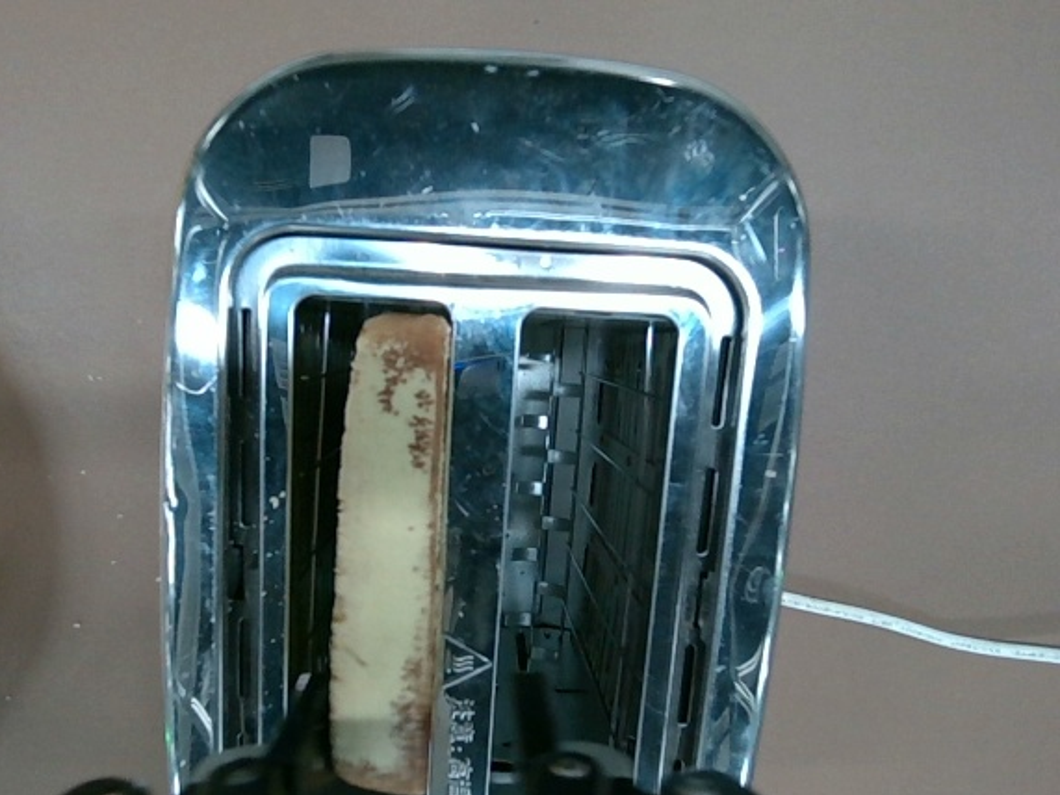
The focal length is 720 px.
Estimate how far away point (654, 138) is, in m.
0.155
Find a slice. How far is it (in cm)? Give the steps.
Pixel: (388, 584)
Edges: (381, 789), (396, 314)
Size in the image = √((396 − 381)² + (789 − 314)²) = 475 px
Real size ≈ 9.6 cm
Distance = focal length × real size ÷ size in the image = 720 × 9.6 ÷ 475 = 14.6 cm
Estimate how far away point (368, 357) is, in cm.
13.9
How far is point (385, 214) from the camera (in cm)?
15.8
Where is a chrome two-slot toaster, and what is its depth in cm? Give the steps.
Pixel: (596, 221)
Edges: (164, 444), (790, 481)
Size in the image = √((790 − 164)² + (481 − 444)²) = 627 px
Real size ≈ 14.9 cm
Distance = focal length × real size ÷ size in the image = 720 × 14.9 ÷ 627 = 17.1 cm
